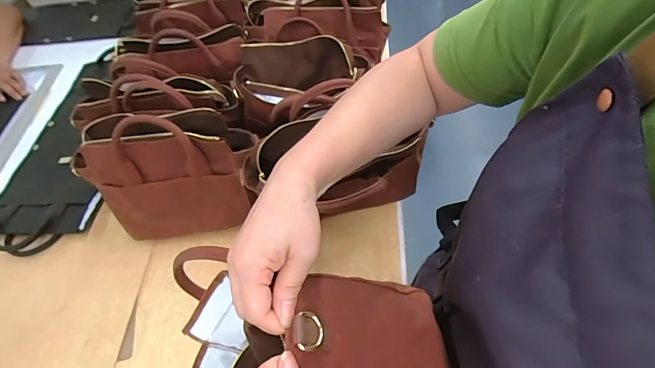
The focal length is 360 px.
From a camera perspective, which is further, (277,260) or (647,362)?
(277,260)

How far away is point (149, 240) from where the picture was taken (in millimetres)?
643

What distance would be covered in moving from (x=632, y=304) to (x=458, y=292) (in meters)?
0.131

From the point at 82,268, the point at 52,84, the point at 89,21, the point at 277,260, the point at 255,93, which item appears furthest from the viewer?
the point at 89,21

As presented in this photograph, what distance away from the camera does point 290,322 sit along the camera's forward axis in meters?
0.268

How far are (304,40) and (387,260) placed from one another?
430 millimetres

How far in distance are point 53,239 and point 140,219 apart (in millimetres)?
220

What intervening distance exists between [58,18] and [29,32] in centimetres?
11.2

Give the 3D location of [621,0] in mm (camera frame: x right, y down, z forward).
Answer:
(150, -94, 182)

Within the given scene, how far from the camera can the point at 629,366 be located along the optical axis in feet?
0.513

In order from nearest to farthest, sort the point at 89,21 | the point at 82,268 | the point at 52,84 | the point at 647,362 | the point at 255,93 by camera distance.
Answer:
the point at 647,362
the point at 255,93
the point at 82,268
the point at 52,84
the point at 89,21

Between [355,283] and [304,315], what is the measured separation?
77mm

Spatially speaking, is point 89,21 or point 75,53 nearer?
point 75,53

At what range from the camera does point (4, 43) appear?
3.432ft

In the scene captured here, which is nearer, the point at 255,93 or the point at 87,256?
the point at 255,93

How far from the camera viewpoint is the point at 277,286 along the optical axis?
272 millimetres

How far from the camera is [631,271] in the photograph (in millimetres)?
157

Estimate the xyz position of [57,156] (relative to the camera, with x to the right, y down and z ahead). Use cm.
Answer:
(-59.2, -6.0, 78.2)

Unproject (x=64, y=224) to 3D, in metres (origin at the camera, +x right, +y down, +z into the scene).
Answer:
(-0.496, 0.076, 0.672)

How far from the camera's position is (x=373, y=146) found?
321mm

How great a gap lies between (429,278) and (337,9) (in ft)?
1.722

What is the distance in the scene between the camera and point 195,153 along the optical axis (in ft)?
1.745

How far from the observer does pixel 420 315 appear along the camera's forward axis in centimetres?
35.3
